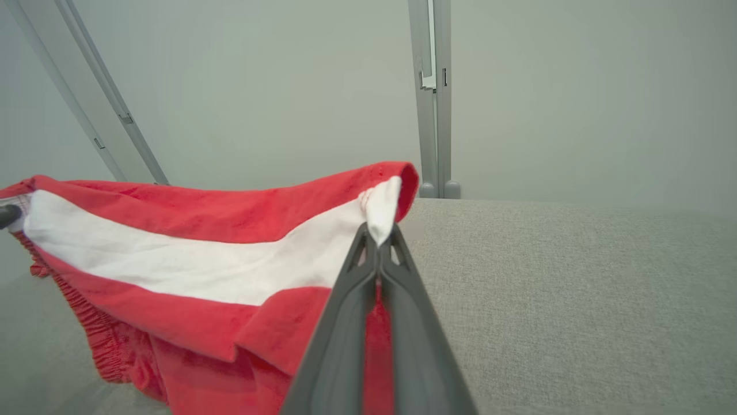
point (645, 349) vs point (511, 208) farther: point (511, 208)
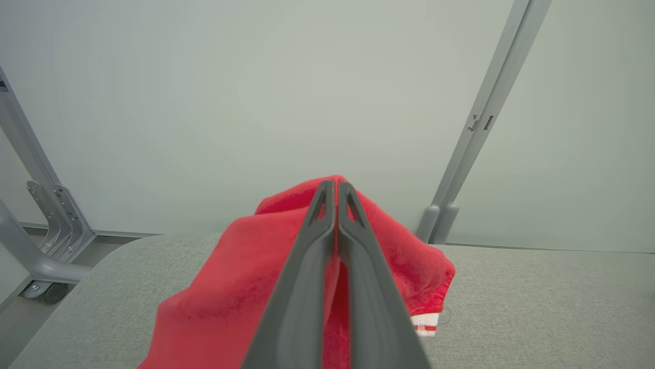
point (545, 345) vs point (314, 67) farther: point (314, 67)
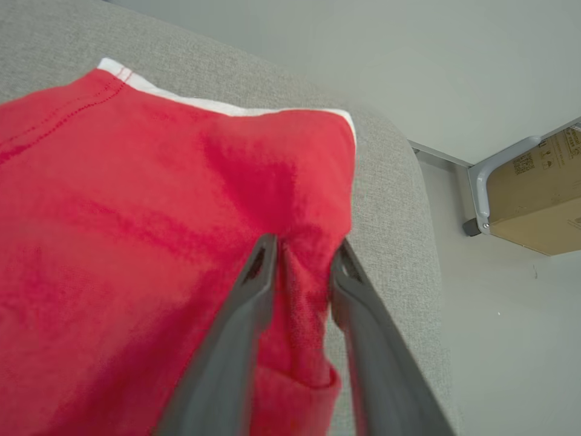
point (139, 134) vs the metal frame leg at (477, 193) farther: metal frame leg at (477, 193)
